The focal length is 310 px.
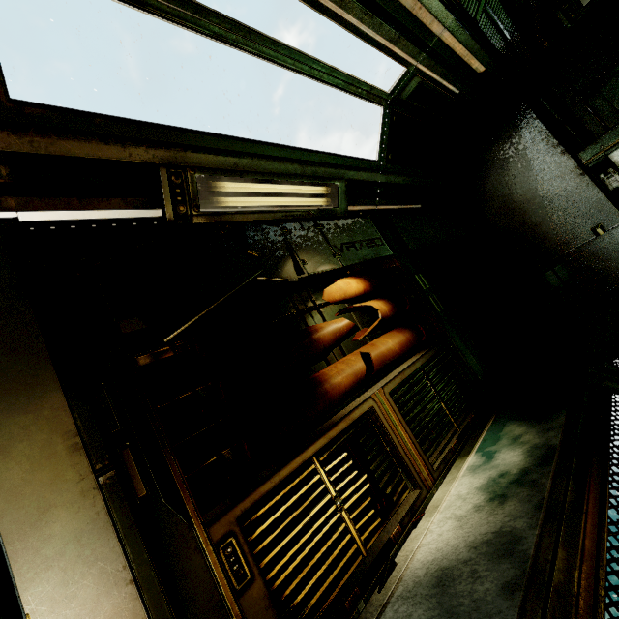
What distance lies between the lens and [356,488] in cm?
222

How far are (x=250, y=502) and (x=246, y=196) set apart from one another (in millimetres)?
2243

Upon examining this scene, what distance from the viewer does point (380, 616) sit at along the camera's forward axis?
162 cm

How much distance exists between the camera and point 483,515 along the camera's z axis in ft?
6.26

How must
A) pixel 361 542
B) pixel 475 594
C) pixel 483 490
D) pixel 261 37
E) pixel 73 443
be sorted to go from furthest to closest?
pixel 261 37 → pixel 483 490 → pixel 361 542 → pixel 475 594 → pixel 73 443

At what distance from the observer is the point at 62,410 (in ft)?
4.42

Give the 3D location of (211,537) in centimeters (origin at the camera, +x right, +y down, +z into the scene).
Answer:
(-48, 111, 150)

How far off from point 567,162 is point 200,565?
23.9 feet

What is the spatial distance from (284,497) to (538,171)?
675 centimetres

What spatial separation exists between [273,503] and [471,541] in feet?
3.79

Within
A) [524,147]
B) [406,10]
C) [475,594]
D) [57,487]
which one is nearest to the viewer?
[57,487]

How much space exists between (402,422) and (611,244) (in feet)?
17.7

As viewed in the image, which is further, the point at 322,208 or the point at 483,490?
the point at 322,208

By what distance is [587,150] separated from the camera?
16.8ft

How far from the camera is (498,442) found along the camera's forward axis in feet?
8.61

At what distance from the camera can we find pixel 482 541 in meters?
1.73

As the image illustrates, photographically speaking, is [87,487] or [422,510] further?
[422,510]

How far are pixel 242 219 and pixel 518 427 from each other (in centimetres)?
297

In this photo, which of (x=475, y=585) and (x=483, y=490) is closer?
(x=475, y=585)

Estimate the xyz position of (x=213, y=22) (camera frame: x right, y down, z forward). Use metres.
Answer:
(-0.65, -1.94, 2.09)

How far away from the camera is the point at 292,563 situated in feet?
5.60

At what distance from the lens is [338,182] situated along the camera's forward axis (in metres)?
3.35

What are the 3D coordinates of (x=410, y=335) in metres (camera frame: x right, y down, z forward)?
(1.07, 0.27, 3.29)
